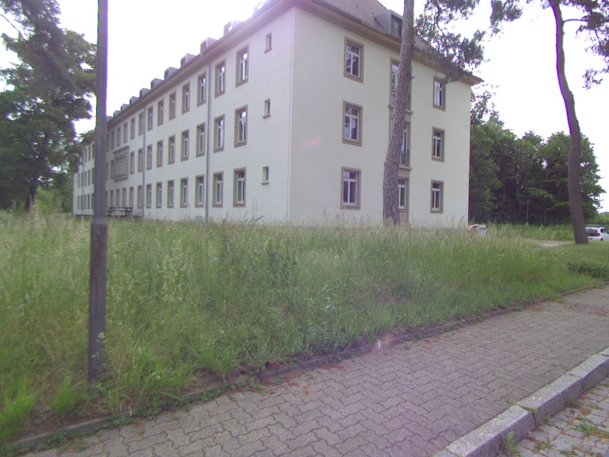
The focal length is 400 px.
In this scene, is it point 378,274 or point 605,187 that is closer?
point 378,274

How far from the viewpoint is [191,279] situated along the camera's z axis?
4.95 metres

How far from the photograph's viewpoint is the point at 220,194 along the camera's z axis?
1036 inches

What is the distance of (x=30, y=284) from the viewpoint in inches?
143

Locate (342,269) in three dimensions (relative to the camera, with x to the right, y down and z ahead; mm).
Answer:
(504, 510, 5192)

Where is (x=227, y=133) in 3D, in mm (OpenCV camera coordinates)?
(-4826, -5756, 25315)

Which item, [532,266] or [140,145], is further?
[140,145]

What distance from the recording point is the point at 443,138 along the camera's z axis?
2762 centimetres

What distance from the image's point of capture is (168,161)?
110 feet

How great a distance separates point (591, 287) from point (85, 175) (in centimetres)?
6817

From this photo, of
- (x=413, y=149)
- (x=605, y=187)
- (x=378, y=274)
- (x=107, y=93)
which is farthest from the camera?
(x=605, y=187)

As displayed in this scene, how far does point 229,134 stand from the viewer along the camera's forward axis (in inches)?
984

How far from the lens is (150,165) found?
37.4 metres

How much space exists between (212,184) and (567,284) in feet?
73.9

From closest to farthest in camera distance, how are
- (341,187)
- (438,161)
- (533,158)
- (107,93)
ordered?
(107,93) → (341,187) → (438,161) → (533,158)

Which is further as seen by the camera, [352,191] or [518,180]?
[518,180]

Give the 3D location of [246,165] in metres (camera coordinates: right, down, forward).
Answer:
(-3.36, -3.49, 23.30)

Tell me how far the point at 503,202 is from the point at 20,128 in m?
67.6

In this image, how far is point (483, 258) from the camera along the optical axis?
23.4ft

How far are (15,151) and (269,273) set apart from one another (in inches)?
1825

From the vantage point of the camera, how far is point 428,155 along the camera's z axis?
2653cm

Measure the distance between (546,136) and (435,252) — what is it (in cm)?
7220

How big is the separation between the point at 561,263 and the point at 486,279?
458cm
